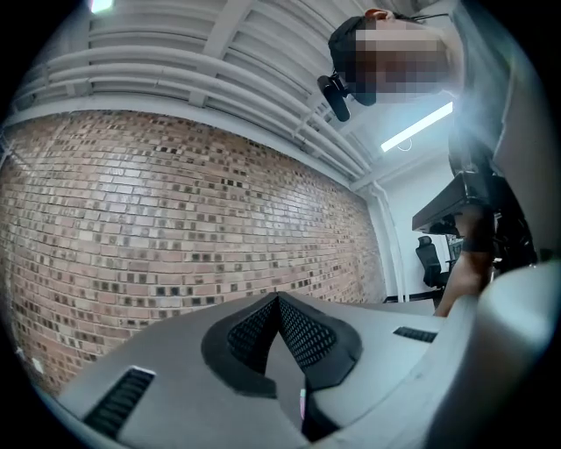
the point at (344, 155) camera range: 184.0 cm
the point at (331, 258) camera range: 135.2 cm
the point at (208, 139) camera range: 100.2 cm
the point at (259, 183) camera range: 115.8 cm
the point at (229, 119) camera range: 123.3 cm
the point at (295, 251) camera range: 109.5 cm
